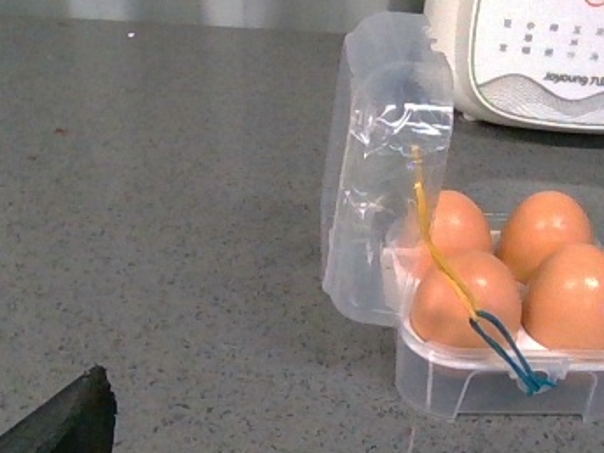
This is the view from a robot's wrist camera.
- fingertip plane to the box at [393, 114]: 14.6cm
